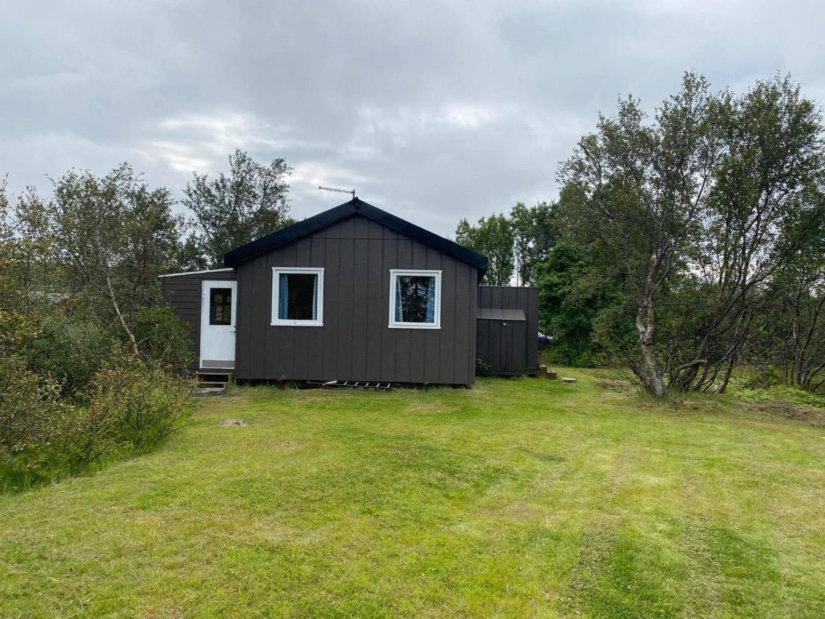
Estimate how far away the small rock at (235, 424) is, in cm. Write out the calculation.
Edge pixels: (219, 424), (247, 424)
Physical size ~ 35.6 cm
Size in the image = 247 - 219 = 28 px
Focal length ~ 480 px
Distance = focal length * physical size / size in the image = 480 * 35.6 / 28 = 610.3 cm
